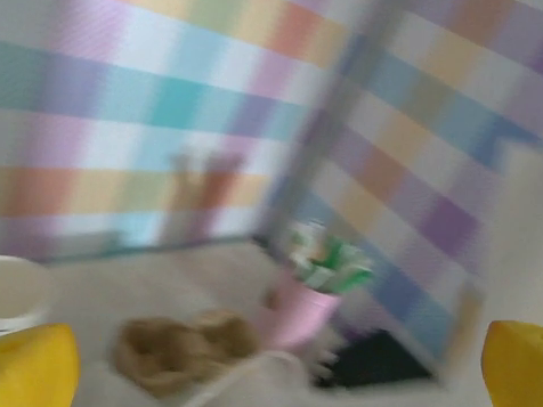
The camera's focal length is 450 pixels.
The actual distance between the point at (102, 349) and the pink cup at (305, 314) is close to 311 millimeters.
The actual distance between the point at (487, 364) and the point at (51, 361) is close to 87 millimeters.
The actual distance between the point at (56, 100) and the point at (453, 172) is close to 678 millimeters.
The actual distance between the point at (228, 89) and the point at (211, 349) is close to 431 millimeters.
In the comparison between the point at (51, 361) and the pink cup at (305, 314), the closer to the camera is the point at (51, 361).
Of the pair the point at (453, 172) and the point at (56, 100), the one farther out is the point at (453, 172).
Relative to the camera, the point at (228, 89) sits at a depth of 778 millimeters.
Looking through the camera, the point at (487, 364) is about 94 millimeters away.
